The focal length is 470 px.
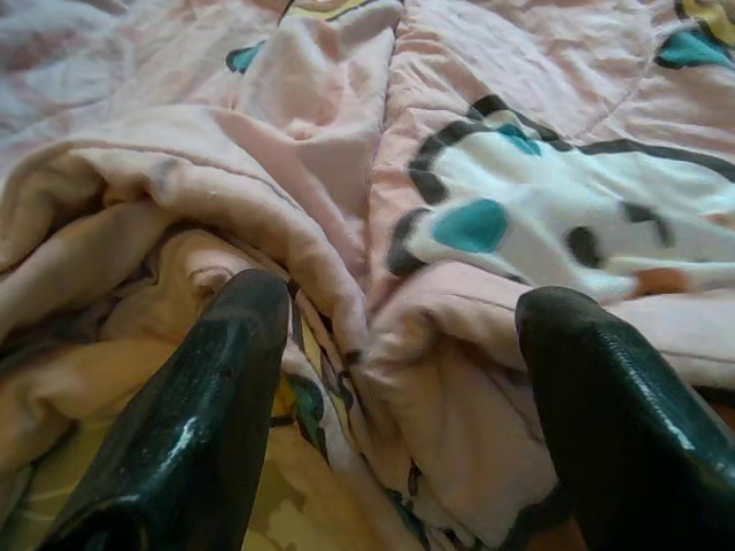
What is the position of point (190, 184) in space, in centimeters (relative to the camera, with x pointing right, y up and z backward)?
(-6.1, 3.1, -16.0)

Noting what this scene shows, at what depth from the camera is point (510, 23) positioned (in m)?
0.309

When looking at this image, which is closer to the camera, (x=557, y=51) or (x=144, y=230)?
(x=144, y=230)

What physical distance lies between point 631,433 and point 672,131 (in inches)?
9.75

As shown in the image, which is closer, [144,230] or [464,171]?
[144,230]

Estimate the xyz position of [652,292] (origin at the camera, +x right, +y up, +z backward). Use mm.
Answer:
(106, -7, -169)

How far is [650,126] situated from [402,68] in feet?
0.465

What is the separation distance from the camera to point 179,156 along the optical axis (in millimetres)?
166

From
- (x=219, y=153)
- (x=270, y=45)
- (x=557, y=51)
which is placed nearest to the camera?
(x=219, y=153)

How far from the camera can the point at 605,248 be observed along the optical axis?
0.602 ft

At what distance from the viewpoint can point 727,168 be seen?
228 mm

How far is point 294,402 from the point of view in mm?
167

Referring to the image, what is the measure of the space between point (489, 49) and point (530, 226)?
0.170 m

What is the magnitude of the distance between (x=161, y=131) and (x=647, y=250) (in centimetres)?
19.8

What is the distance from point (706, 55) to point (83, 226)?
1.068ft

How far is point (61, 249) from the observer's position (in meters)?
0.160

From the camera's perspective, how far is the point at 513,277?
0.160m

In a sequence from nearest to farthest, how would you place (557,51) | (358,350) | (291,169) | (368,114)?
(358,350) < (291,169) < (368,114) < (557,51)

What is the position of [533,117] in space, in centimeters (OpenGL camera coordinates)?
(9.5, 9.0, -26.3)

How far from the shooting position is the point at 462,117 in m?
0.244

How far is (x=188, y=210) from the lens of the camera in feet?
0.527

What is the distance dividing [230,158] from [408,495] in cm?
13.8

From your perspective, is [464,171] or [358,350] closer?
[358,350]
